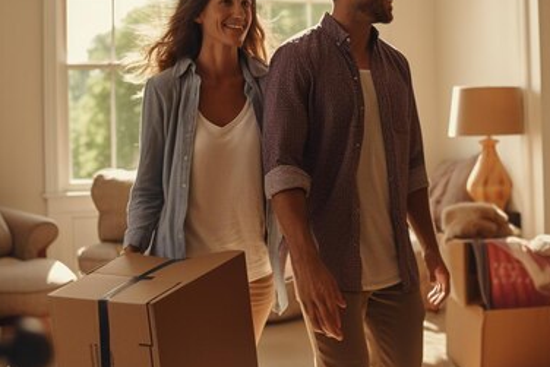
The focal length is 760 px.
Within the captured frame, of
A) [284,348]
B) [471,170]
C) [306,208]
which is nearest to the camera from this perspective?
[306,208]

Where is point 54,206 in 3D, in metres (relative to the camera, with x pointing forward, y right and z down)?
(5.55, -1.56, 0.16)

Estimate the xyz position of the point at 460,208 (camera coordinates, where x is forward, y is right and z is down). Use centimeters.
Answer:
(352, 88, 12)

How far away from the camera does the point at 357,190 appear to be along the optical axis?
1.79m

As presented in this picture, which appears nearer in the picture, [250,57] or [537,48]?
[250,57]

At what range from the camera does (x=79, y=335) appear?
5.13 feet

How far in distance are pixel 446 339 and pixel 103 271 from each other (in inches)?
96.4

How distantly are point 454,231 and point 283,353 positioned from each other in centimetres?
116

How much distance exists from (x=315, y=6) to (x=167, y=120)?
4174mm

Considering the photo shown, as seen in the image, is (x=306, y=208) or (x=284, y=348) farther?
(x=284, y=348)

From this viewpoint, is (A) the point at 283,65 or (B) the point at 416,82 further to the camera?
(B) the point at 416,82

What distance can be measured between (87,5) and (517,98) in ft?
10.5

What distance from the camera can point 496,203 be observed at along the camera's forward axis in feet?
14.5

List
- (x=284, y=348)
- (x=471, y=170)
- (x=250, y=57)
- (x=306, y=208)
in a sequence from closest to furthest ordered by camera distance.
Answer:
(x=306, y=208) < (x=250, y=57) < (x=284, y=348) < (x=471, y=170)

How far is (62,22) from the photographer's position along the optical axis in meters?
5.60

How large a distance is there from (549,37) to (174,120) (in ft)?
9.90

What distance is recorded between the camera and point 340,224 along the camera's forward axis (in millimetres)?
1770

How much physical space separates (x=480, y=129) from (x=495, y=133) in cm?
10

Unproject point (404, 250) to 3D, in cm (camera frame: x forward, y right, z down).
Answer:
(183, 32, 16)

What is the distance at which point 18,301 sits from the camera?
385cm

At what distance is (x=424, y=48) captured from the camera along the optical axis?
5945 millimetres

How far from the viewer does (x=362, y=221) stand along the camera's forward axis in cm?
183

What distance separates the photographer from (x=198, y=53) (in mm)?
2121
